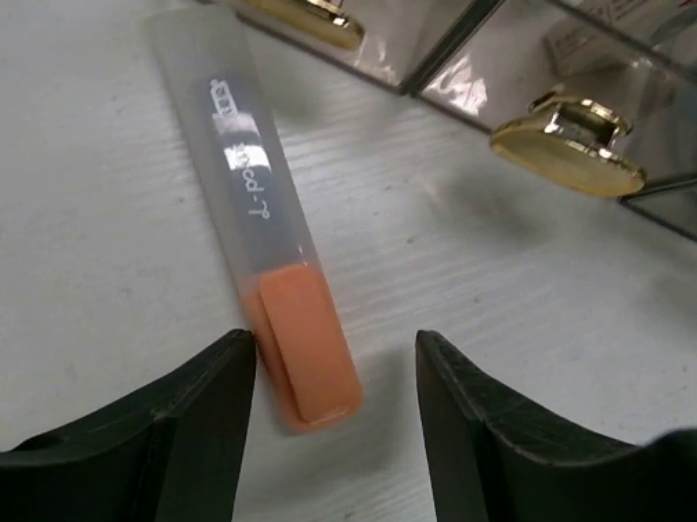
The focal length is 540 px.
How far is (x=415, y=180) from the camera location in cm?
16.8

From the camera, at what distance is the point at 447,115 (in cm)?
17.2

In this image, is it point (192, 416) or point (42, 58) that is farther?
point (42, 58)

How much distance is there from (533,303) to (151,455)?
0.436ft

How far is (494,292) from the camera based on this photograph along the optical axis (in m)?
0.171

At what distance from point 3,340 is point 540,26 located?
0.186 meters

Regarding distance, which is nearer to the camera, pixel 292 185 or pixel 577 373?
pixel 292 185

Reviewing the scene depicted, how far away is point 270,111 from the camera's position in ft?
0.528

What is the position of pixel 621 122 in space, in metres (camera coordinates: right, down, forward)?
(0.068, -0.035, 0.135)

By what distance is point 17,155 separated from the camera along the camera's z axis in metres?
0.147

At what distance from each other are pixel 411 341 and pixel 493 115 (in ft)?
0.251

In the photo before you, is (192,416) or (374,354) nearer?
(192,416)

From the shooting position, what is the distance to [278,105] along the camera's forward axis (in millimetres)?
161

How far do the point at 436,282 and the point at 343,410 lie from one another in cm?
5.0

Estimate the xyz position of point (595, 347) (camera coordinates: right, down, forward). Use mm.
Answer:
(82, 29, 177)

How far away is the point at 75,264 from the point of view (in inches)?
5.83

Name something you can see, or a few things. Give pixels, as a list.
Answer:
- clear tray (421, 10)

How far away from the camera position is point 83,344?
147mm
